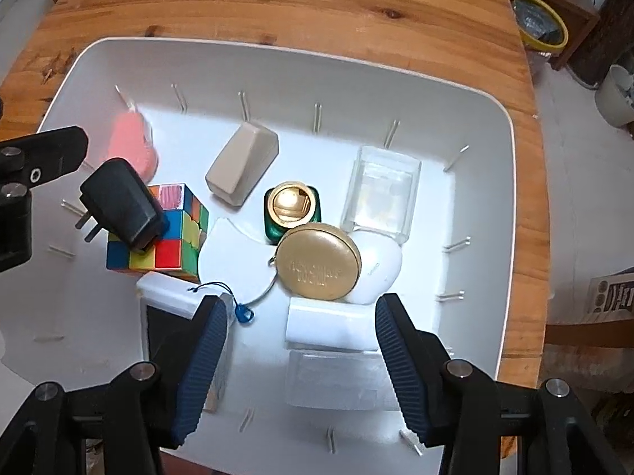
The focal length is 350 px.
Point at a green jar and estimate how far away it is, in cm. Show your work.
Pixel: (290, 209)
Edge pixels: (263, 221), (317, 193)
Apparent size = √((317 − 263)² + (221 − 193)²) = 61 px
Real size ≈ 3.8 cm
Depth = focal length × real size ÷ apparent size = 350 × 3.8 ÷ 61 = 21.8 cm
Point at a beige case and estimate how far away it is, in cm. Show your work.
Pixel: (240, 165)
Edge pixels: (218, 197), (267, 128)
Apparent size = √((267 − 218)² + (197 − 128)²) = 85 px
Real size ≈ 5.8 cm
Depth = focal length × real size ÷ apparent size = 350 × 5.8 ÷ 85 = 23.9 cm
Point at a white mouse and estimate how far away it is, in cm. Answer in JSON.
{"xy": [379, 272], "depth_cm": 22.5}
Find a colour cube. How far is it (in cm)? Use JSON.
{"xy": [172, 235], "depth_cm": 19.2}
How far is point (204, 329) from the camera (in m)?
0.095
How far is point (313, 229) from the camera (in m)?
0.198
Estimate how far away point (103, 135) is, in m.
0.253
